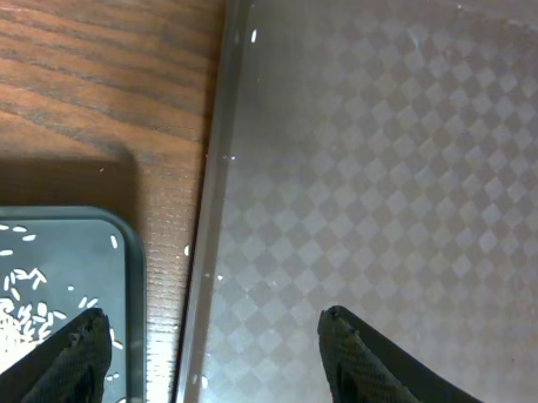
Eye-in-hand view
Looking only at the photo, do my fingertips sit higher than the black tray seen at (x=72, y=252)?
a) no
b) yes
a
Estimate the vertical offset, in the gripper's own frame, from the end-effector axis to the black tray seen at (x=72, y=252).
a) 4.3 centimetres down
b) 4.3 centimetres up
a
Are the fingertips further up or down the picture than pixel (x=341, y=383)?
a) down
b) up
b
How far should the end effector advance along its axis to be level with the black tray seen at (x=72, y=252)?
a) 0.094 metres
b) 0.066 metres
a
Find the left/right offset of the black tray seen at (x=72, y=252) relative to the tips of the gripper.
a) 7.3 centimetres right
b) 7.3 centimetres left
b
